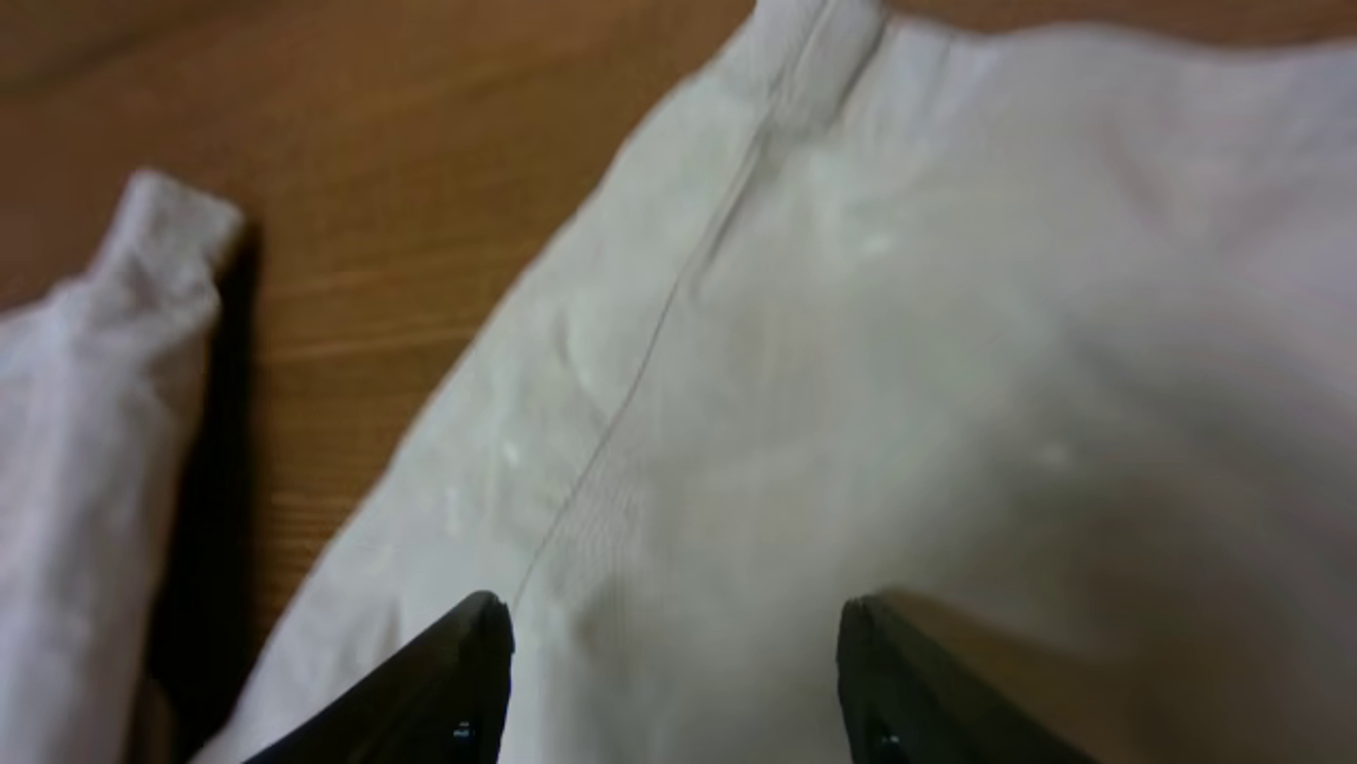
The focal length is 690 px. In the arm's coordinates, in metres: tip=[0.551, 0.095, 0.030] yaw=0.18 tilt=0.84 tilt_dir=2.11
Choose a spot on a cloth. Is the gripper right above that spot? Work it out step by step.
Cloth: at (107, 346)
Going straight down, the gripper lands at: (746, 630)
Offset right in the image ≈ -0.171 m
Offset up in the image ≈ 0.072 m
Image right, in the arm's axes = (cos(yaw), sin(yaw)) = (cos(0.18), sin(0.18)) = (0.984, 0.179)
Image up, in the arm's axes = (-sin(yaw), cos(yaw)) = (-0.179, 0.984)
Move = offset right * image right + offset up * image up = -0.171 * (0.984, 0.179) + 0.072 * (-0.179, 0.984) = (-0.181, 0.040) m
Target = tip + move = (0.551, 0.095) + (-0.181, 0.040) = (0.370, 0.135) m
Distance to move = sqrt((-0.181)^2 + 0.040^2) = 0.185 m
Lined up (within 0.02 m)? 0.185 >= 0.02, so no
